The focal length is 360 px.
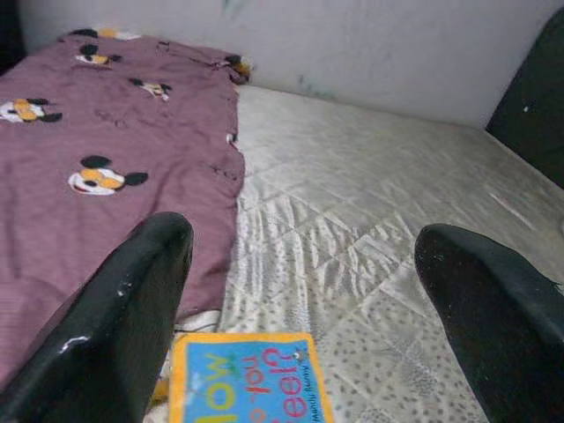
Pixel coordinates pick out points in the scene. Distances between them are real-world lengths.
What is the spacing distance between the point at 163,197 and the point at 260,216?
183 millimetres

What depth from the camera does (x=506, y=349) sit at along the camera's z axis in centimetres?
6.5

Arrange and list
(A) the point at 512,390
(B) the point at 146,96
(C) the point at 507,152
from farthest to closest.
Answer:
(C) the point at 507,152 > (B) the point at 146,96 > (A) the point at 512,390

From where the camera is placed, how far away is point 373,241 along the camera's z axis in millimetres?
720

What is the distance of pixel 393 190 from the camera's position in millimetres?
915

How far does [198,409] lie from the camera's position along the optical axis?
15.26 inches

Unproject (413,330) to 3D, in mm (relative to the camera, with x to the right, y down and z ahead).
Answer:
(201, 185, 556)

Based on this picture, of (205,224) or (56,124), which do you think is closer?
(205,224)

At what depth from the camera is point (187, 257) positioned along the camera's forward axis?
0.099 meters

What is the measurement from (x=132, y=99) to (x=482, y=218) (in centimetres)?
95.3

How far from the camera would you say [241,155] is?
0.861 meters

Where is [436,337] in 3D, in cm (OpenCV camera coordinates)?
(23.6, 19.5, 55.3)

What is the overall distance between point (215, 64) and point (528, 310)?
1317 millimetres

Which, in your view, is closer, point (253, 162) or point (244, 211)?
point (244, 211)

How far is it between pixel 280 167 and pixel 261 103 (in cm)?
41.8

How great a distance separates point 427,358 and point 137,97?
899mm

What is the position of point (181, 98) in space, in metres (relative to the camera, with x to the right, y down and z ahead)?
(-0.291, -0.324, 1.022)

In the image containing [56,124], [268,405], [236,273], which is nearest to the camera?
[268,405]

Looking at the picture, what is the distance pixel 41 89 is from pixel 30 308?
737mm

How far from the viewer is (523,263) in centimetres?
7.1

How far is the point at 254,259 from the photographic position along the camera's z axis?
605 mm

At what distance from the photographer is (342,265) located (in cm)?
64.3
